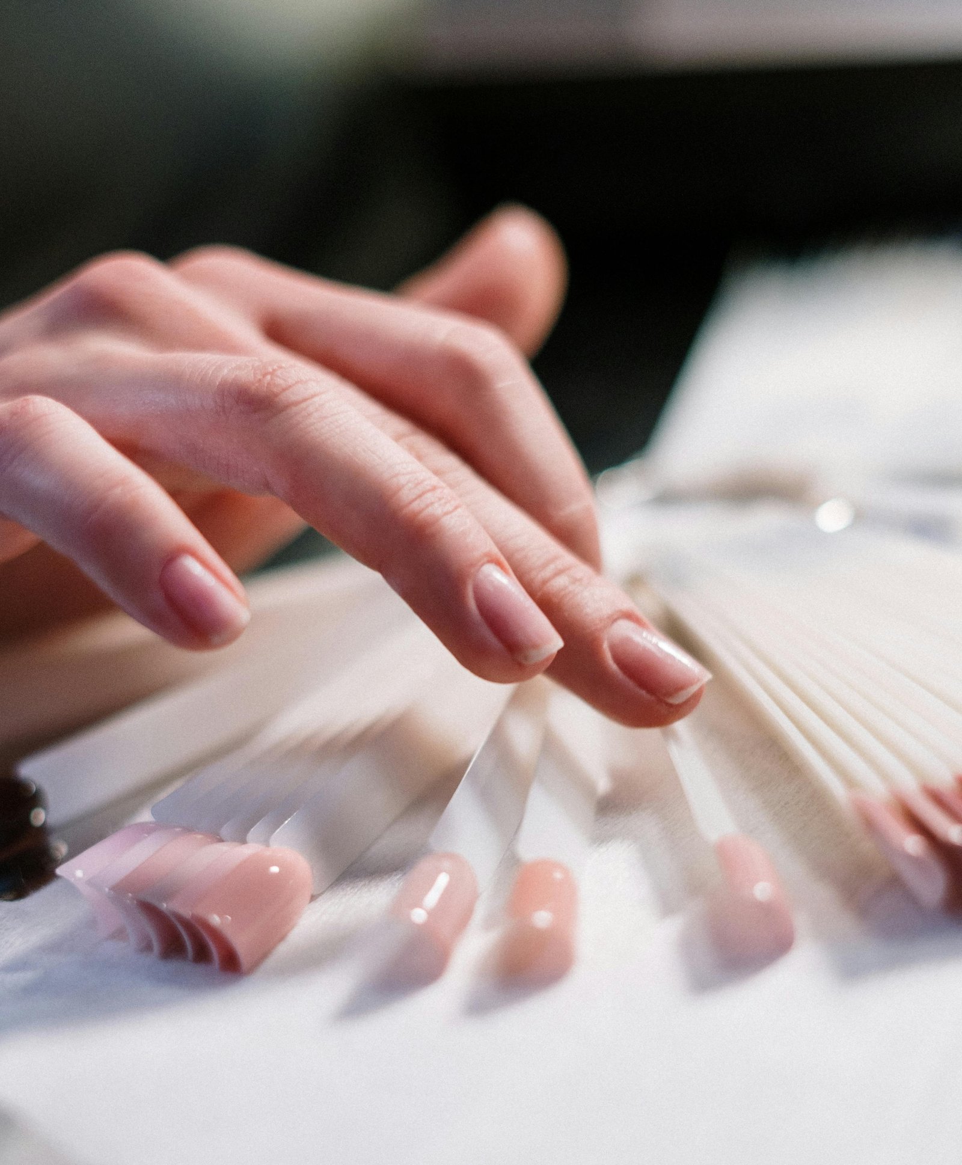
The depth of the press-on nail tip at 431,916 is 7 inches.
